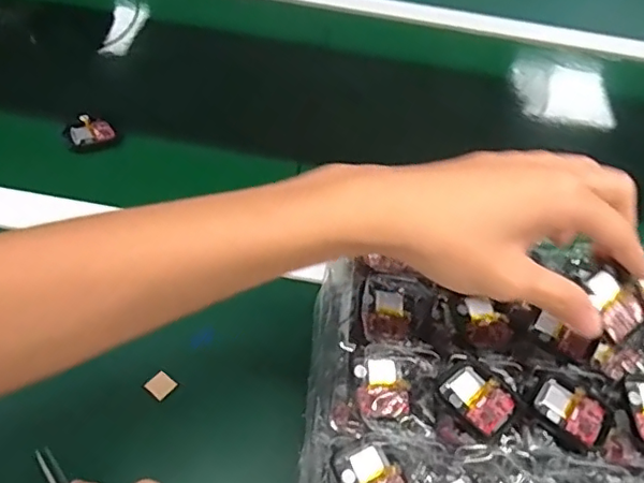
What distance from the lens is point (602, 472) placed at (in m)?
0.33

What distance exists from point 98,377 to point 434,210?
1.454 feet

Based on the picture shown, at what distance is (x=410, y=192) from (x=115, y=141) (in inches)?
14.25

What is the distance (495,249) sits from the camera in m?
0.30

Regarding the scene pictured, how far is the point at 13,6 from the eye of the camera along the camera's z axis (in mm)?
915

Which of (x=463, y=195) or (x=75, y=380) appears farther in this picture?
(x=75, y=380)

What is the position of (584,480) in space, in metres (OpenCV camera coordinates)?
(0.141, 0.128, 0.327)

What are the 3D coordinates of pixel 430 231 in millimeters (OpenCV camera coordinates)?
(53, -5, 293)

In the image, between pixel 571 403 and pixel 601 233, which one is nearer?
pixel 601 233

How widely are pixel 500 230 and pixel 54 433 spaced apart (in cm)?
50.6

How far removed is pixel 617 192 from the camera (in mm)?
331

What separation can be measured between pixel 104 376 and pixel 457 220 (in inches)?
17.42

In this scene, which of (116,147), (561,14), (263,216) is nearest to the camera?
(263,216)

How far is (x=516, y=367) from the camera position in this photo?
36.2cm

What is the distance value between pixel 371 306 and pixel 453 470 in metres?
0.11

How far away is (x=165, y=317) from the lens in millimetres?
280

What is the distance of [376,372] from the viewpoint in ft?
1.17

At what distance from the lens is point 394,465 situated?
319 millimetres

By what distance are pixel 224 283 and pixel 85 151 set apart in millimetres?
338

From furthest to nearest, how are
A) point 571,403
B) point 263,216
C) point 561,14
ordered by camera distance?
point 561,14 → point 571,403 → point 263,216

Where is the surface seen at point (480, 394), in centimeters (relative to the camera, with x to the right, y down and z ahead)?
(8.9, 8.6, 34.0)

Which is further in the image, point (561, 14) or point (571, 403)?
point (561, 14)

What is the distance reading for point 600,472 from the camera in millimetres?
330
